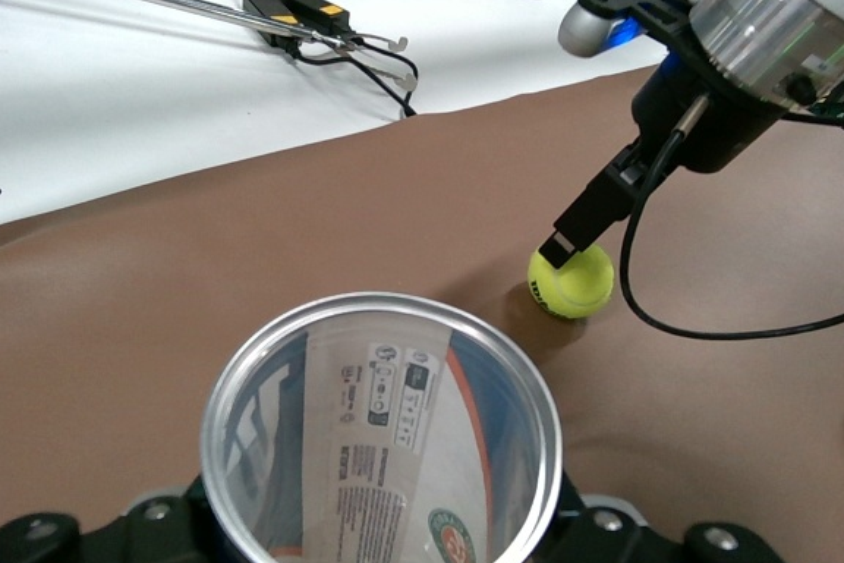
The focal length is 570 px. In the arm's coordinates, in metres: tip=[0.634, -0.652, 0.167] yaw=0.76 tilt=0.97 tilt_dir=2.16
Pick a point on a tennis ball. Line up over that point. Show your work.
Tennis ball: at (576, 291)
Going straight down, the gripper lands at: (377, 513)
Error right in the picture ~ 0.157 m
Error up in the picture ~ 0.232 m
Picture right, in the arm's axes = (cos(yaw), sin(yaw)) = (cos(0.76), sin(0.76)) = (0.725, 0.689)
Picture up, in the arm's axes = (-sin(yaw), cos(yaw)) = (-0.689, 0.725)
Move = error right * picture right + error up * picture up = 0.157 * (0.725, 0.689) + 0.232 * (-0.689, 0.725) = (-0.046, 0.276) m
Target = tip + move = (0.634, -0.652) + (-0.046, 0.276) = (0.588, -0.376) m
Distance to move = sqrt((-0.046)**2 + 0.276**2) = 0.280 m
Lined up already (within 0.02 m)? 0.280 >= 0.02, so no
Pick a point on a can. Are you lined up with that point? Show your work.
Can: at (381, 434)
Going straight down, the gripper lands at: (377, 513)
Error right in the picture ~ -0.004 m
Error up in the picture ~ 0.012 m
Picture right, in the arm's axes = (cos(yaw), sin(yaw)) = (cos(0.76), sin(0.76)) = (0.725, 0.689)
Picture up, in the arm's axes = (-sin(yaw), cos(yaw)) = (-0.689, 0.725)
Move = error right * picture right + error up * picture up = -0.004 * (0.725, 0.689) + 0.012 * (-0.689, 0.725) = (-0.011, 0.006) m
Target = tip + move = (0.634, -0.652) + (-0.011, 0.006) = (0.623, -0.646) m
Distance to move = sqrt((-0.011)**2 + 0.006**2) = 0.013 m
Lined up (within 0.02 m)? 0.013 < 0.02, so yes
